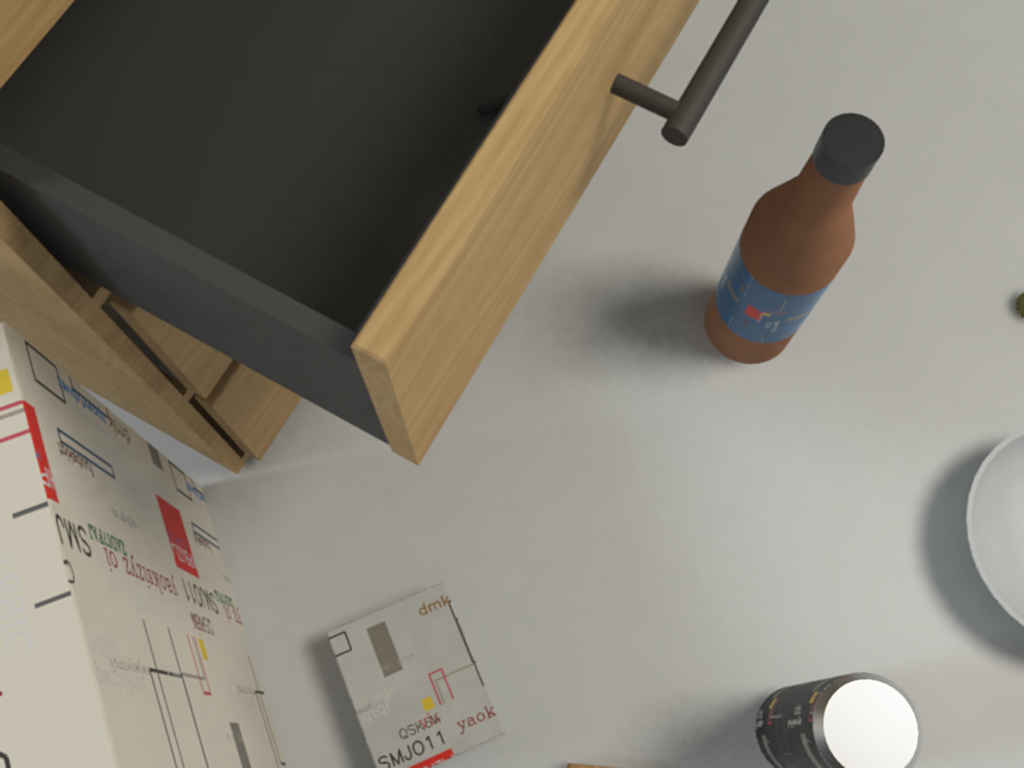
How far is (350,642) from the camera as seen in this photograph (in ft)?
2.039

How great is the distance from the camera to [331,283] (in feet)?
1.420

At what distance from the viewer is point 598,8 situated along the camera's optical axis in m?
0.339

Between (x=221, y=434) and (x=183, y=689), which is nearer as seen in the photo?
(x=183, y=689)

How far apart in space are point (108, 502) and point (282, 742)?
23.6cm

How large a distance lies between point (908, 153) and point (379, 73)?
458 millimetres

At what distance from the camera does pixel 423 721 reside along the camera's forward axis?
0.607 m

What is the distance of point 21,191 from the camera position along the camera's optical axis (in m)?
0.356

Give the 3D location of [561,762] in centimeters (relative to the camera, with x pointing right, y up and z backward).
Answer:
(3.0, -22.6, -62.7)

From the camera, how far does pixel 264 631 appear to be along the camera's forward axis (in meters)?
0.651

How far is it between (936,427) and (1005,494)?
0.194 ft

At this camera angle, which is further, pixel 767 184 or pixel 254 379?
pixel 767 184

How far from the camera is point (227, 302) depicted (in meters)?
0.343

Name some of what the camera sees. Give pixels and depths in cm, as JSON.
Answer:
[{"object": "bottle", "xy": [793, 245], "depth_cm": 56.3}]

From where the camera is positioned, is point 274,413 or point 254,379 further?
point 274,413

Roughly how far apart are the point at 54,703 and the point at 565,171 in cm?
26.4

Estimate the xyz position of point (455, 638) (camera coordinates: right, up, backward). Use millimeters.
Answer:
(-34, -151, -623)

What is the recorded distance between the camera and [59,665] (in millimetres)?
371
